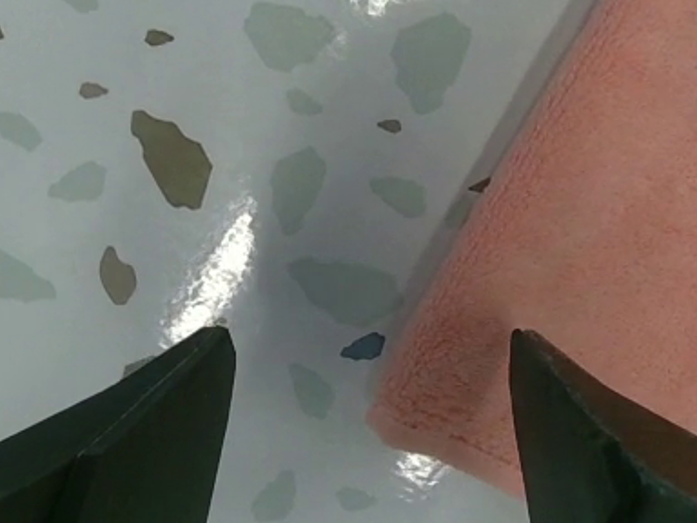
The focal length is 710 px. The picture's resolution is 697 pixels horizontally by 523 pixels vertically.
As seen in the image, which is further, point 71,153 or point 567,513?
point 71,153

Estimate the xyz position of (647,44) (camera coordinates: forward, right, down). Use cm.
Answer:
(14.2, 6.3, -4.6)

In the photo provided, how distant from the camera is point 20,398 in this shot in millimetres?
187

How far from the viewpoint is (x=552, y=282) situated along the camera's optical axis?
0.16 m

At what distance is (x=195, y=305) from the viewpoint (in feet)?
0.58

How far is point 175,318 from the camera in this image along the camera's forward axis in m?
0.18

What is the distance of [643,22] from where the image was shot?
5.57 inches

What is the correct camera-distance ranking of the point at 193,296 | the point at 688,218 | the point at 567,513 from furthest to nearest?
1. the point at 193,296
2. the point at 688,218
3. the point at 567,513

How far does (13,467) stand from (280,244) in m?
0.09

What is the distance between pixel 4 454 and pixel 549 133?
0.12 m

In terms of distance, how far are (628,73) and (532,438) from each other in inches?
3.11

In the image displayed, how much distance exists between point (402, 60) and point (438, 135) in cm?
1.8

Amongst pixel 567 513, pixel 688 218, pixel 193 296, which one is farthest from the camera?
pixel 193 296

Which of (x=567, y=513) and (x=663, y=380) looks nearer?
(x=567, y=513)

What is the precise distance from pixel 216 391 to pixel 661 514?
91 mm

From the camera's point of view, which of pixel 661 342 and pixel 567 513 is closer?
pixel 567 513

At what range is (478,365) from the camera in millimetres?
168

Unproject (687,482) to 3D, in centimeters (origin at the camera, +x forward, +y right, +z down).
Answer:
(7.0, 3.4, 2.2)

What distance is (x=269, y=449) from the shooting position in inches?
7.30

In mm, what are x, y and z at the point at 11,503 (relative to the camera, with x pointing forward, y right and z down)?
(68, -31, 22)

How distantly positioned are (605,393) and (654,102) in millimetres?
74

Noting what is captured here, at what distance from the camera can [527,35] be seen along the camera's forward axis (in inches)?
5.92

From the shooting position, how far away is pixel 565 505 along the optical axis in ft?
0.33
